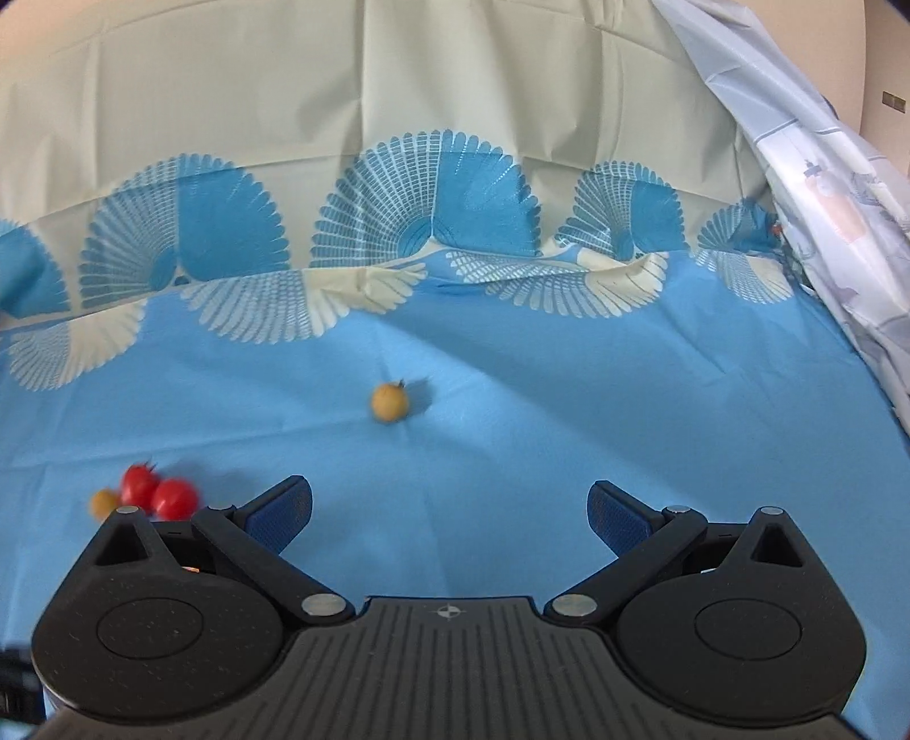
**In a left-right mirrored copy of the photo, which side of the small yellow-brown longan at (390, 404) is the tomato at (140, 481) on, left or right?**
right

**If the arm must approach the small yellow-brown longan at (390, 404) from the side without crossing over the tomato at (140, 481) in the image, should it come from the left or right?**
right

